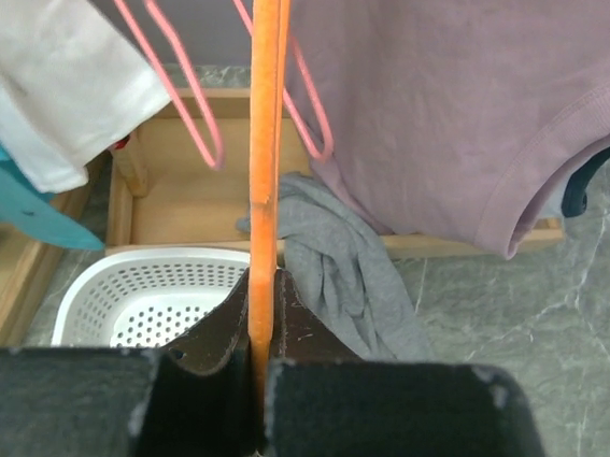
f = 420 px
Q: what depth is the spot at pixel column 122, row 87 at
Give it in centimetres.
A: 24.8 centimetres
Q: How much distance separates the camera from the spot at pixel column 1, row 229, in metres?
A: 0.493 metres
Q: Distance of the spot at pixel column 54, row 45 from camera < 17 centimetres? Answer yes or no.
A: no
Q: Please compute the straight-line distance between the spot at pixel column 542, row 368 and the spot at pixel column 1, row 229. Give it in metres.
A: 0.695 metres
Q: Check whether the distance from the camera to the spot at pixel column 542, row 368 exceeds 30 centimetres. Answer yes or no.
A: yes
